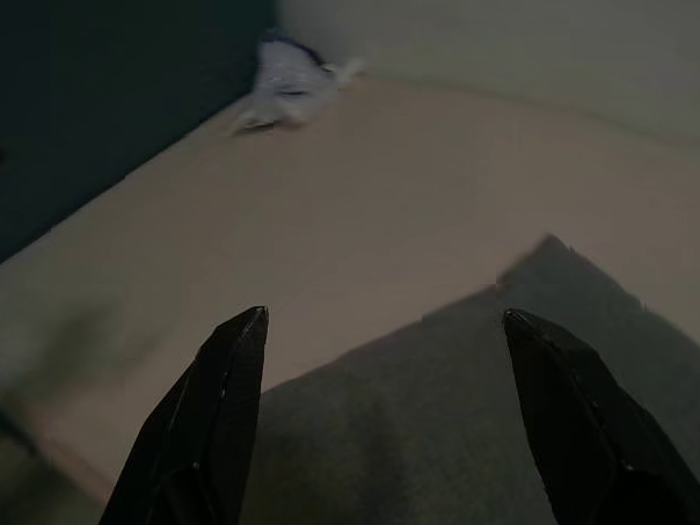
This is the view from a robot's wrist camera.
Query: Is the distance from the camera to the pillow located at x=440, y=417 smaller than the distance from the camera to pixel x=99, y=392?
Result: yes
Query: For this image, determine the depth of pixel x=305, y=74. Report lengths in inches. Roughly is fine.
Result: about 33in
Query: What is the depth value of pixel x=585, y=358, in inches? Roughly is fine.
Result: about 3in
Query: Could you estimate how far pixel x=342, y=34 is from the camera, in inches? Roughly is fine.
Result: about 34in
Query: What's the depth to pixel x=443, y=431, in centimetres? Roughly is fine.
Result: about 28cm
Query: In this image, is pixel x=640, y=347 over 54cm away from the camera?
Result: no
